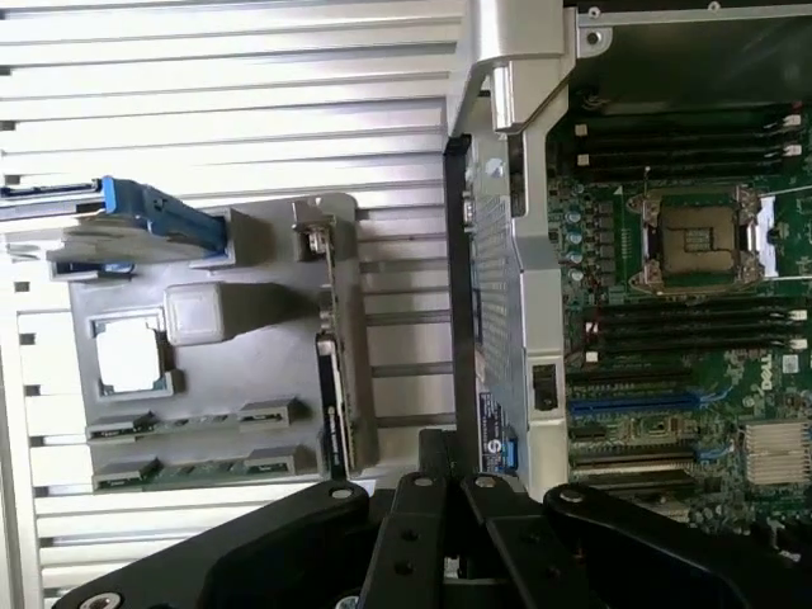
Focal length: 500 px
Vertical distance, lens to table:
382mm
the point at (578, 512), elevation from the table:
285mm
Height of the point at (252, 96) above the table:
0mm
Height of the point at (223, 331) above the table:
148mm
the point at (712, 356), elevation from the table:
18mm
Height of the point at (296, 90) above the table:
0mm
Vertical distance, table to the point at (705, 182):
21mm
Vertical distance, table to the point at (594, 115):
25mm
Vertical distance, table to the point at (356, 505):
282mm
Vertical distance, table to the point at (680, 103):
31mm
